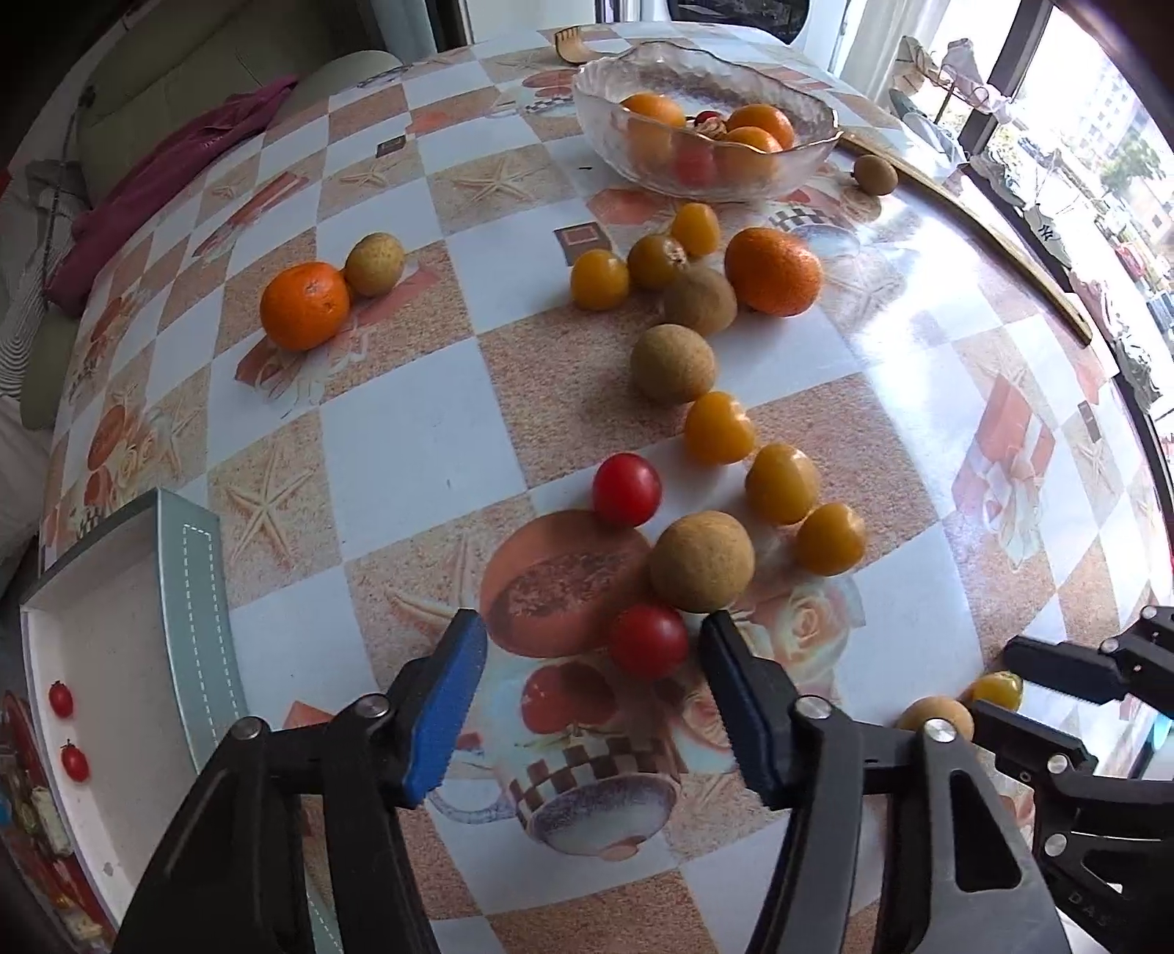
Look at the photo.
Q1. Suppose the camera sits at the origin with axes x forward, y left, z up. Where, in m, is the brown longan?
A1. (0.109, -0.028, -0.015)

